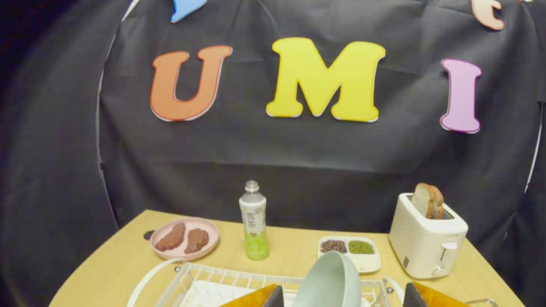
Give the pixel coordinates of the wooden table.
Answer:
[95, 293]

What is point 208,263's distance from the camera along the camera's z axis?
0.512 meters

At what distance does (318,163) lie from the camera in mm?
752

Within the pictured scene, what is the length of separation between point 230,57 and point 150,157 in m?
0.497

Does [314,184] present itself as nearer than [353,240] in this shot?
No

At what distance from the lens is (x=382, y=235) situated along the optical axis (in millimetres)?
655

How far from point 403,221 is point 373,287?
214 mm

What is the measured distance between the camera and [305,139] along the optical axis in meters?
0.750

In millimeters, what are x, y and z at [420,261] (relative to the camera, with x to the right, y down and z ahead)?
(314, 269, 405)

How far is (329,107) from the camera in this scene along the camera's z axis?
28.36 inches

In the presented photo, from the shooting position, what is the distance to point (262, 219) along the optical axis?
21.09 inches

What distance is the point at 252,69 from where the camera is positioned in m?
0.746

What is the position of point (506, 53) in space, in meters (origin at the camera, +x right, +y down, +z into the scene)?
(0.818, -0.542, 0.522)

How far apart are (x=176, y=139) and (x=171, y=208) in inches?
11.76

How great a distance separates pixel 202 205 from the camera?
33.33 inches

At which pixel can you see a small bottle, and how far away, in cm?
[253,220], 52.2 cm

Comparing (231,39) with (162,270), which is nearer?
(162,270)

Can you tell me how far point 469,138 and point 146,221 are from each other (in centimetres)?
118.7
